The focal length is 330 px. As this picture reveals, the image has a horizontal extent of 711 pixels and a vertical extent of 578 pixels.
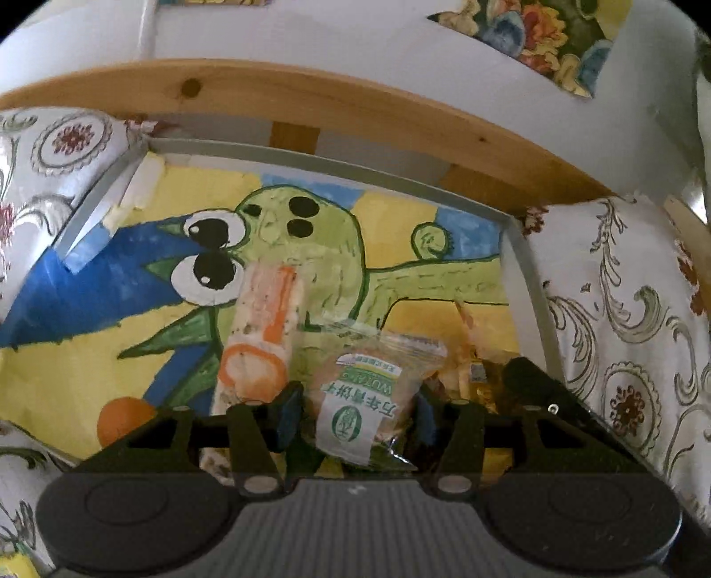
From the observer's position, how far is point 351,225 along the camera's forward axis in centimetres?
25.5

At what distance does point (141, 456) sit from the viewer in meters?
0.061

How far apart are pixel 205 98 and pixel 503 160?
299 millimetres

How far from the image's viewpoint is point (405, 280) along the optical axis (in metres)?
0.242

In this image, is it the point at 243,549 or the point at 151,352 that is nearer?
the point at 243,549

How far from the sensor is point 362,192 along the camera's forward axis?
26.8 cm

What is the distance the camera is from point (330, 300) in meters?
0.217

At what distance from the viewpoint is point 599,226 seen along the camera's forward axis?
0.242 m

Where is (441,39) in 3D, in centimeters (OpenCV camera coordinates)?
(8.8, -28.5, 25.4)

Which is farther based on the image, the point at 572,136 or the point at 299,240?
the point at 572,136

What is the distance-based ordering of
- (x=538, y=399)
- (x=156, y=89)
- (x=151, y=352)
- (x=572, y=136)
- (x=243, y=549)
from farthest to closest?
1. (x=572, y=136)
2. (x=156, y=89)
3. (x=151, y=352)
4. (x=538, y=399)
5. (x=243, y=549)

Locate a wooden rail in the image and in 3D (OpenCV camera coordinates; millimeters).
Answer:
[311, 102], at (-42, -183, 251)

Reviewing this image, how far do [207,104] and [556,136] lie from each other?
1.353ft

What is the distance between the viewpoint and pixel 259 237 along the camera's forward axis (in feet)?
0.754

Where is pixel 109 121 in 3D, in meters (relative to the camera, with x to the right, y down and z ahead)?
(-0.216, -0.162, 0.187)

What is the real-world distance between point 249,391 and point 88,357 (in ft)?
0.384

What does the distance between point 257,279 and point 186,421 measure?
0.352ft

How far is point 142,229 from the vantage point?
0.207 meters
